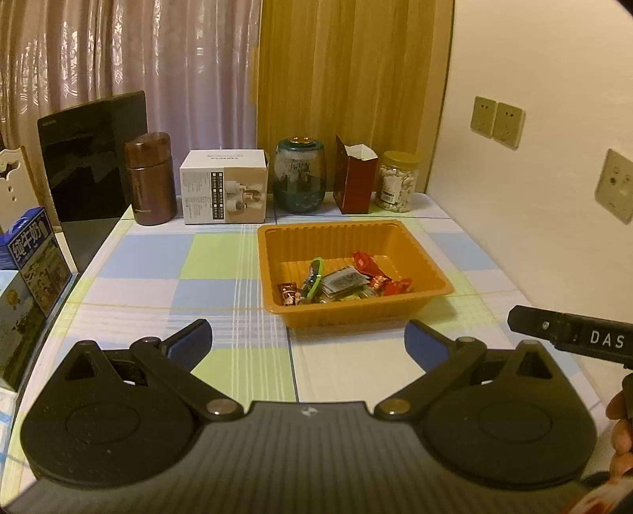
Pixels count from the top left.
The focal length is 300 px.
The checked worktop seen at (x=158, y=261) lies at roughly 0.506m from the camera.
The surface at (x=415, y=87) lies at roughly 0.670m from the camera.
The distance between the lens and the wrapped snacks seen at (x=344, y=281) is 0.459m.
